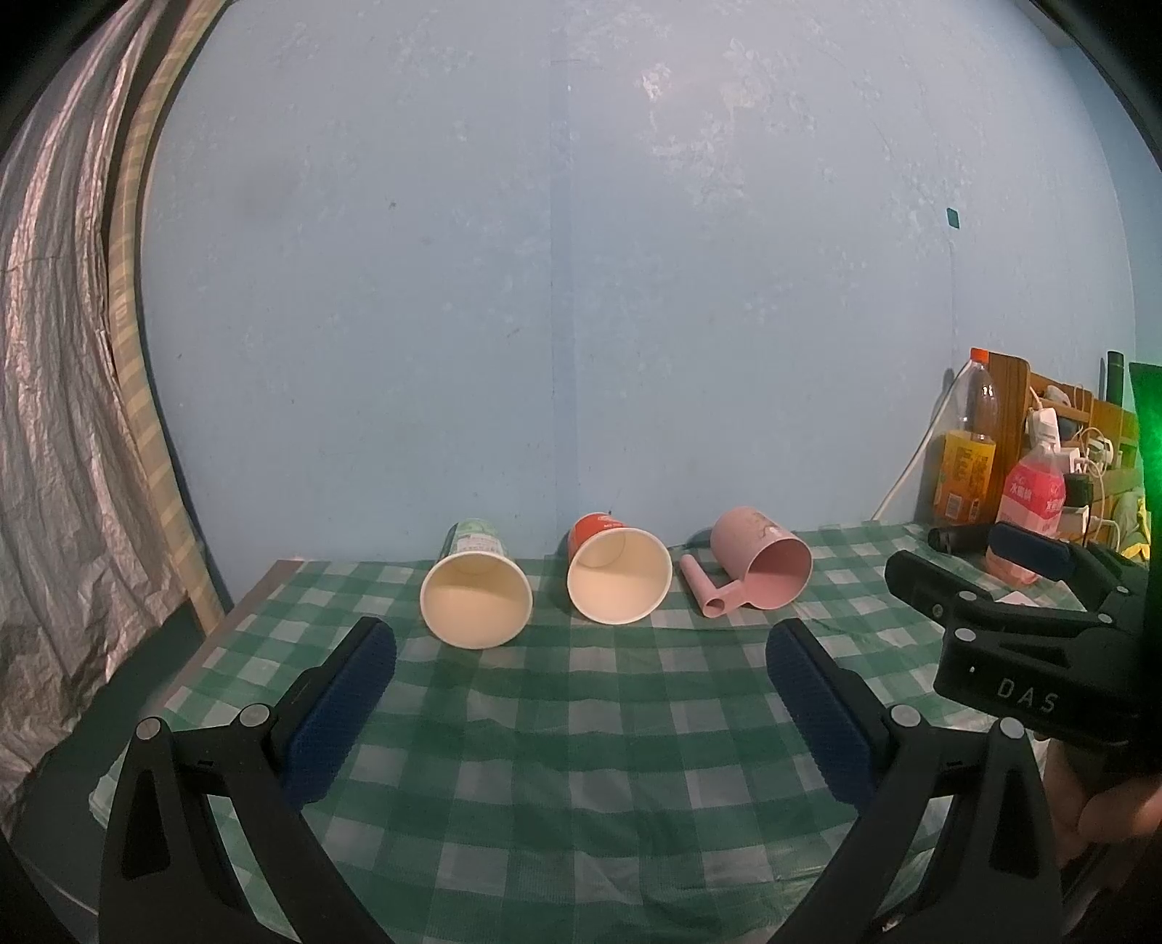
Question: If a tool must reach the pink plastic mug at column 763, row 571 from the side not facing the green paper cup at column 476, row 592, is that right or left, from the camera's view?
Answer: Right

Question: Viewing this image upside down (turned, not mirrored), which side of the pink plastic mug at column 763, row 571 is the green paper cup at column 476, row 592 on, left or right?
Answer: Right

